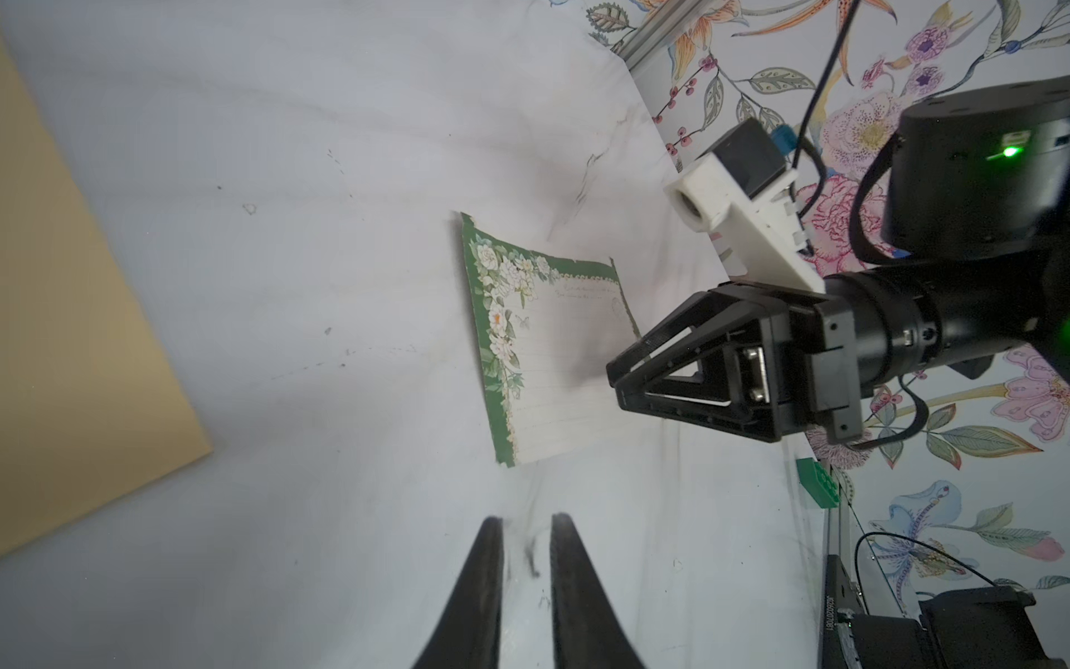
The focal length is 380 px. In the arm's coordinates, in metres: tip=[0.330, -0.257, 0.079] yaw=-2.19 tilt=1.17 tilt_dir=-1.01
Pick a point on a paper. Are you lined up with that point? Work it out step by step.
Paper: at (555, 324)
Where the gripper would land, going straight down: (407, 549)
Error right in the image ≈ 0.079 m
Error up in the image ≈ 0.122 m
Image right, in the arm's axes = (cos(yaw), sin(yaw)) = (cos(-2.19), sin(-2.19)) = (-0.580, -0.814)
Image up, in the arm's axes = (-sin(yaw), cos(yaw)) = (0.814, -0.580)
Move = error right · image right + error up · image up = 0.079 · (-0.580, -0.814) + 0.122 · (0.814, -0.580) = (0.053, -0.135) m
New position = tip + move = (0.330, -0.257) + (0.053, -0.135) = (0.383, -0.392) m
Length of the move = √(0.053² + (-0.135)²) = 0.145 m
Lined up (within 0.02 m)? 0.145 ≥ 0.02, so no
